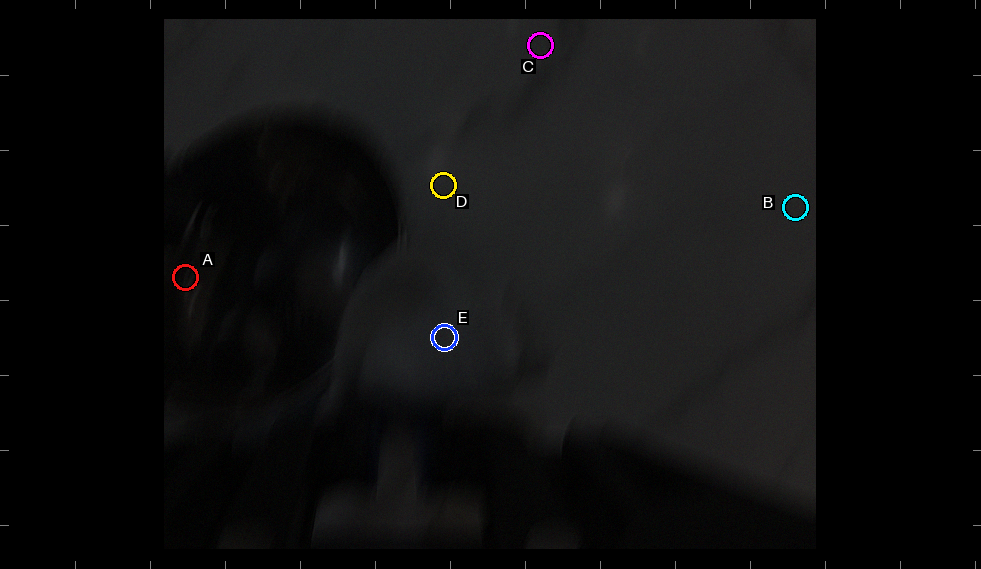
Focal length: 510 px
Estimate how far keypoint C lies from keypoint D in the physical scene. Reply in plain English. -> The direct distance between keypoint D and keypoint C works out to 11.8 centimetres.
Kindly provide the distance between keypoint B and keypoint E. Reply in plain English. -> In the real scene, keypoint B and keypoint E are separated by 21.9 centimetres, point to point.
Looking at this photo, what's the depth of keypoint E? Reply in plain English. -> In this image, the depth of keypoint E is roughly 10.2 centimetres.
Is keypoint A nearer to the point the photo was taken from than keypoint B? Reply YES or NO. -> YES
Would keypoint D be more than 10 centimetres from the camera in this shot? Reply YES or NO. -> YES
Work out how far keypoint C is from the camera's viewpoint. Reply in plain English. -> The depth at keypoint C is 29.7 centimetres.
